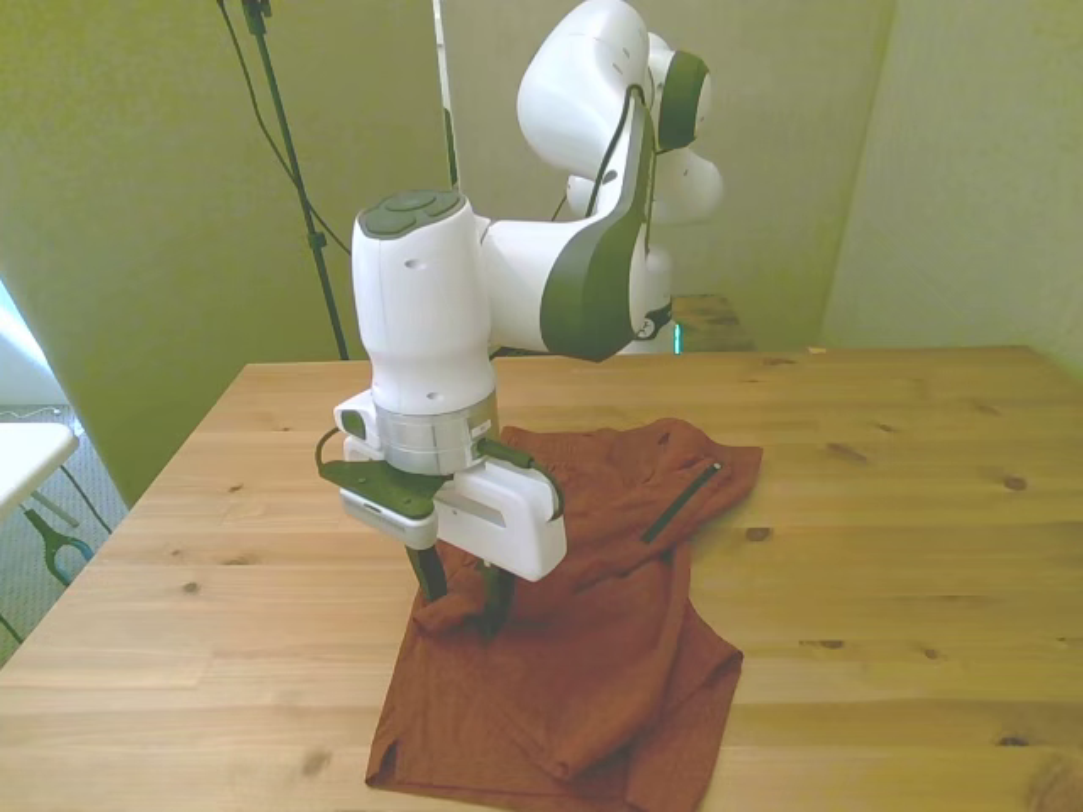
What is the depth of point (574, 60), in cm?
57.8
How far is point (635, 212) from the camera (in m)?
0.486
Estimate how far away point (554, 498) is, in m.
0.444
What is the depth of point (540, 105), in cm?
58.6
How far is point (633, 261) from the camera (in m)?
0.456
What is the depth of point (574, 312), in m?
0.448
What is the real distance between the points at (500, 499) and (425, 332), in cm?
12.3
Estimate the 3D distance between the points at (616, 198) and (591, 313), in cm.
10.7
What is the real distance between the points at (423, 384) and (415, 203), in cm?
11.2
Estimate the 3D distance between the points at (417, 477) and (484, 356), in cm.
10.3
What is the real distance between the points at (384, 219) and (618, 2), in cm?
41.3
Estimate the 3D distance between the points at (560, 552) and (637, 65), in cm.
46.8
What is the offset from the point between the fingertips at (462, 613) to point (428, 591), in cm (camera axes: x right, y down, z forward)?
-3.1, -1.6, 1.0
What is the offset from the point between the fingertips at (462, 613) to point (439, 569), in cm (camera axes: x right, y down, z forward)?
-2.2, -3.4, 1.4
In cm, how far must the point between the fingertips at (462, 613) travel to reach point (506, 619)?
4.6
